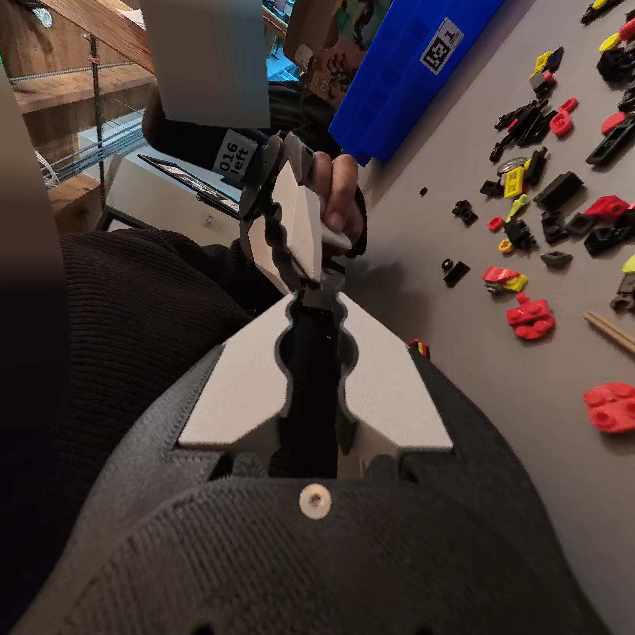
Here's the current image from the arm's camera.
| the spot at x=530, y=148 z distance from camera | 170 millimeters |
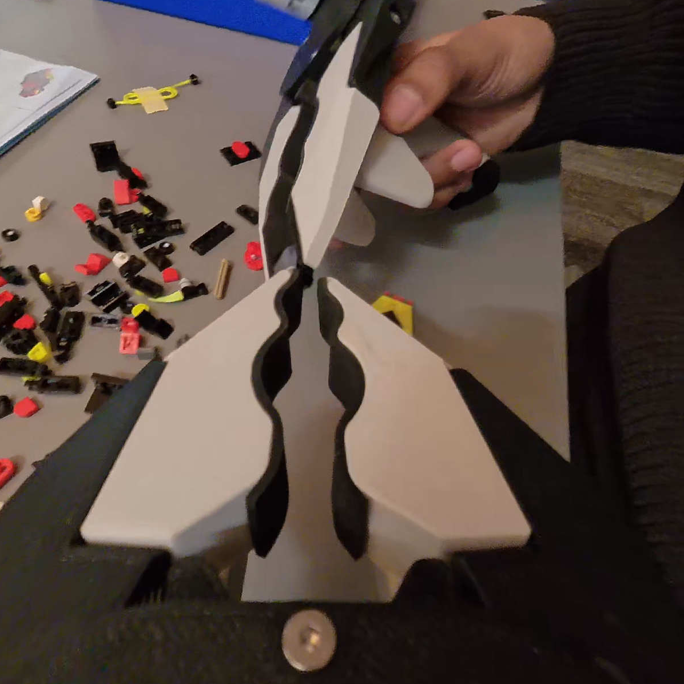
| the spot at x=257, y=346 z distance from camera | 100 millimeters |
